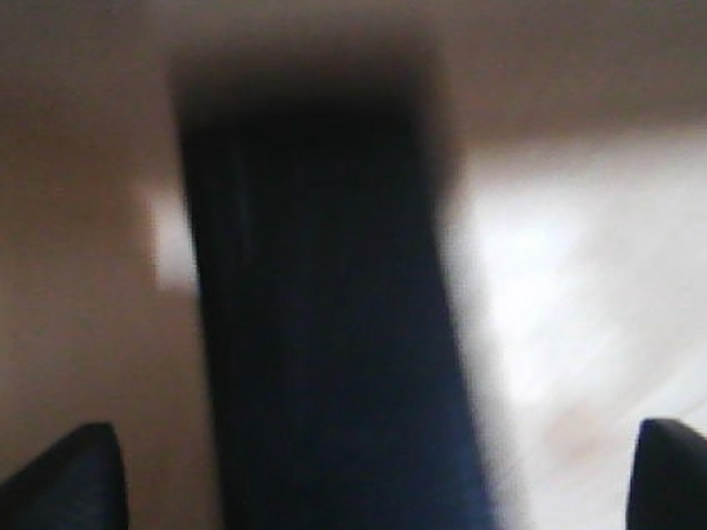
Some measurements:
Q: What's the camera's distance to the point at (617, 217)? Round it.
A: around 8 in
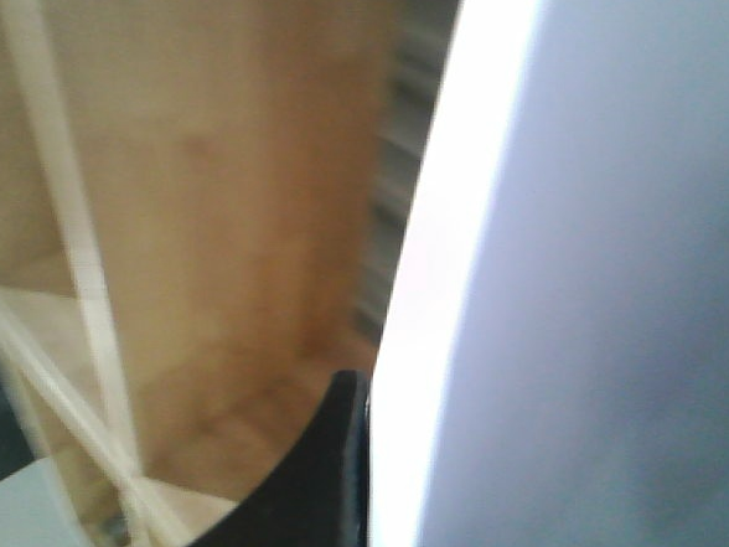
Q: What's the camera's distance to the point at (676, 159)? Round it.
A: around 4 in
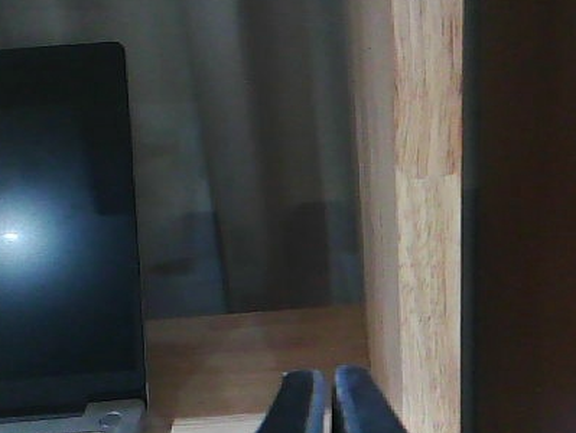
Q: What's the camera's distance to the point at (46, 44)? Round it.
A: around 21 in
